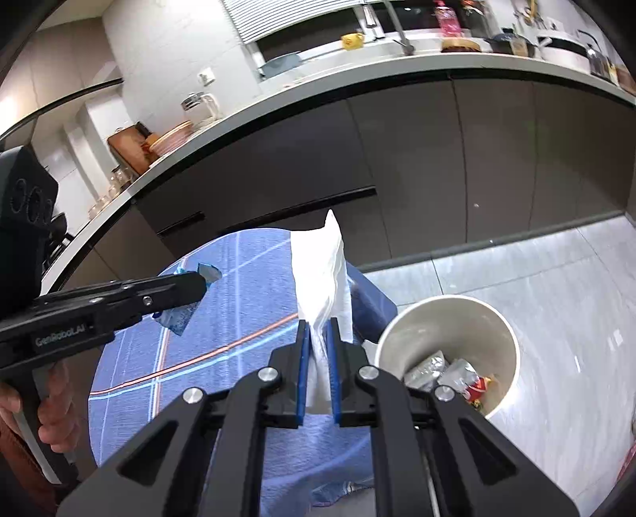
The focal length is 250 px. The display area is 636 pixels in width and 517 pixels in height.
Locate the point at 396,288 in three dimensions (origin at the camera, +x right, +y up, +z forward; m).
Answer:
(0.314, -0.098, 0.958)

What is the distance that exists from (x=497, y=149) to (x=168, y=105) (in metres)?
1.700

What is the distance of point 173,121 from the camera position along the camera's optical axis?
3.676ft

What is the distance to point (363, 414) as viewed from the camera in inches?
2.61

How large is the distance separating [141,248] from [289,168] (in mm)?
790

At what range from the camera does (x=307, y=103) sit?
24.05 inches

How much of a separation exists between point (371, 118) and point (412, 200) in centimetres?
32.2

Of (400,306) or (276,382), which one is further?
(400,306)

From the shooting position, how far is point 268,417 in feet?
0.217

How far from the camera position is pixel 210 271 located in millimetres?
146

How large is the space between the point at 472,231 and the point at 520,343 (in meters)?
0.488

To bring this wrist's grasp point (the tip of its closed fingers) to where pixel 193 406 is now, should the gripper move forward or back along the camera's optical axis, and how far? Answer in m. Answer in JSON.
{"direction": "back", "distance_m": 0.070}

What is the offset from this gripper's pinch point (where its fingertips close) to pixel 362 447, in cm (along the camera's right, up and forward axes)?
(4.1, -14.1, 5.7)

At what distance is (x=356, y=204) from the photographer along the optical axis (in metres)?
0.839

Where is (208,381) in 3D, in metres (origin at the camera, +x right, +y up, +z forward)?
(-0.130, -0.137, 0.242)

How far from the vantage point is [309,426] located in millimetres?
172

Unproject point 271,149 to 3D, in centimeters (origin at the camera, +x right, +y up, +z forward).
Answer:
(-15.4, 37.2, 72.1)

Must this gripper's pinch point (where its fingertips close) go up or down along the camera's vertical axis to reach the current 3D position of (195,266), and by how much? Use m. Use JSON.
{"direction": "up", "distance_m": 0.033}

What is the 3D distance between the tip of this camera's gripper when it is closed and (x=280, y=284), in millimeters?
197

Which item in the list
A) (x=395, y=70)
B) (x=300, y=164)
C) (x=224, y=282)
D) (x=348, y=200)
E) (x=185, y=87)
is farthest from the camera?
(x=185, y=87)

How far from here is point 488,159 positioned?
63.4 centimetres

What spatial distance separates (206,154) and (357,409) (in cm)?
90.5

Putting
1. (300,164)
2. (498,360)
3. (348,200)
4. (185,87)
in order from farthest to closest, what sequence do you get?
(185,87) > (348,200) > (300,164) > (498,360)

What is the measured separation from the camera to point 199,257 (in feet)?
1.582

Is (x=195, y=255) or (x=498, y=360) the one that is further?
(x=195, y=255)

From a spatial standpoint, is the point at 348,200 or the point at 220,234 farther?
the point at 220,234
